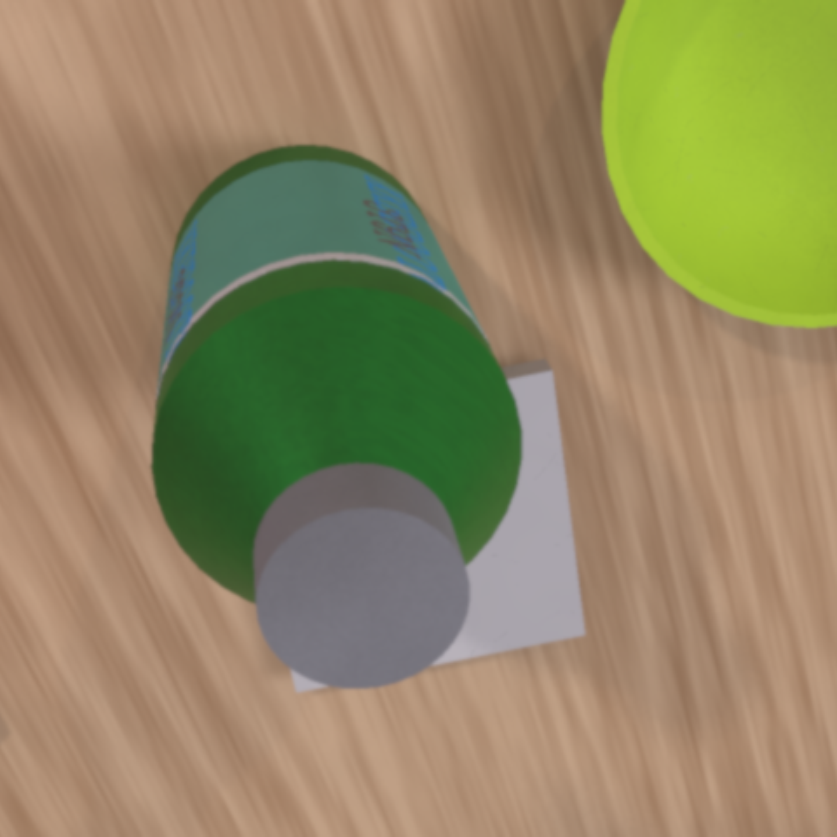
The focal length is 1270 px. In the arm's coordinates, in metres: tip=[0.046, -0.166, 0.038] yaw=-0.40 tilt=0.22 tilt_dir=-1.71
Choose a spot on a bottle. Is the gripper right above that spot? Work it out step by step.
Bottle: pixel (330, 415)
Going straight down, the gripper lands at: (339, 563)
Offset right in the picture ~ 0.000 m
Offset up in the picture ~ 0.012 m
Picture right, in the arm's axes = (cos(yaw), sin(yaw)) = (cos(-0.40), sin(-0.40)) = (0.921, -0.389)
Picture up, in the arm's axes = (-sin(yaw), cos(yaw)) = (0.389, 0.921)
Move = offset right * picture right + offset up * picture up = 0.000 * (0.921, -0.389) + 0.012 * (0.389, 0.921) = (0.005, 0.011) m
New position = tip + move = (0.046, -0.166) + (0.005, 0.011) = (0.051, -0.155) m
Length of the move = sqrt(0.005**2 + 0.011**2) = 0.012 m
Lined up (within 0.02 m)? 0.012 < 0.02, so yes
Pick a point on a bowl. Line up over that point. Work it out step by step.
Bowl: pixel (825, 147)
Going straight down, the gripper lands at: (339, 563)
Offset right in the picture ~ 0.123 m
Offset up in the picture ~ 0.026 m
Picture right, in the arm's axes = (cos(yaw), sin(yaw)) = (cos(-0.40), sin(-0.40)) = (0.921, -0.389)
Picture up, in the arm's axes = (-sin(yaw), cos(yaw)) = (0.389, 0.921)
Move = offset right * picture right + offset up * picture up = 0.123 * (0.921, -0.389) + 0.026 * (0.389, 0.921) = (0.123, -0.024) m
New position = tip + move = (0.046, -0.166) + (0.123, -0.024) = (0.169, -0.190) m
Length of the move = sqrt(0.123**2 + (-0.024)**2) = 0.125 m
Lined up before moving (within 0.02 m)? 0.125 >= 0.02, so no
